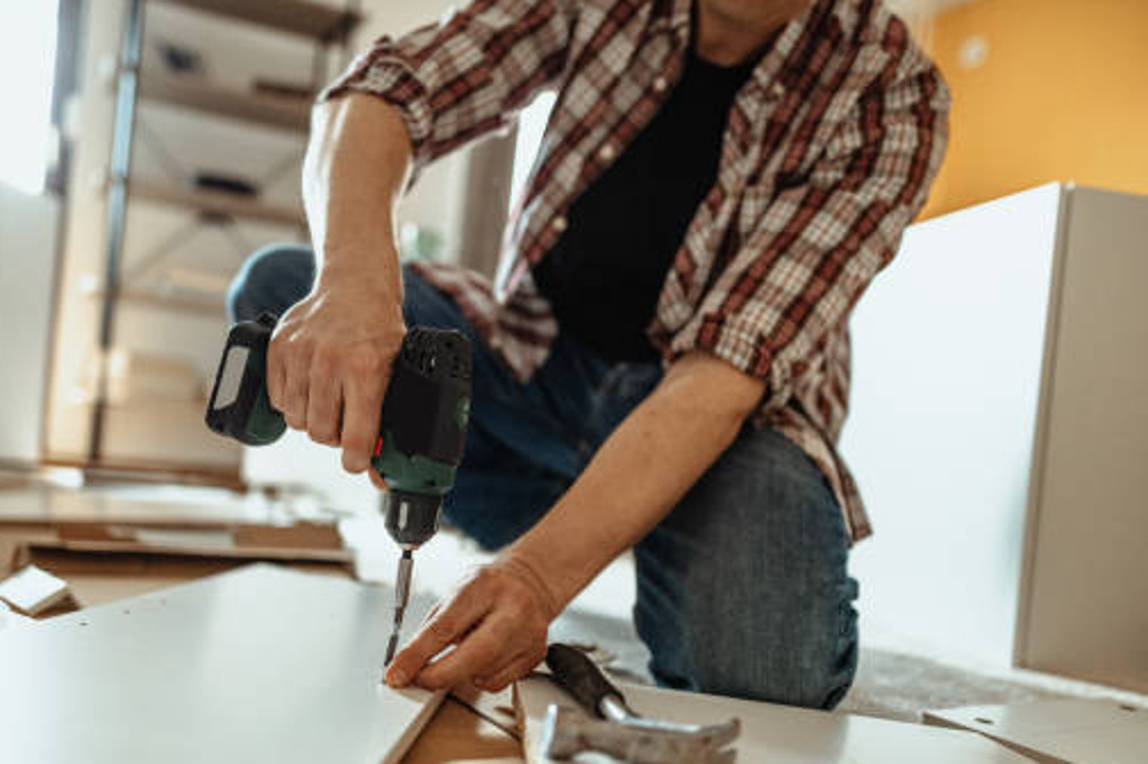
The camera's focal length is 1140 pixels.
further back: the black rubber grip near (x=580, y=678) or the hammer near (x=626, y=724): the black rubber grip
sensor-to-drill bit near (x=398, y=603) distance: 34.7 inches
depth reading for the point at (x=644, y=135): 49.1 inches
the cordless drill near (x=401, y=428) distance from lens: 32.9 inches
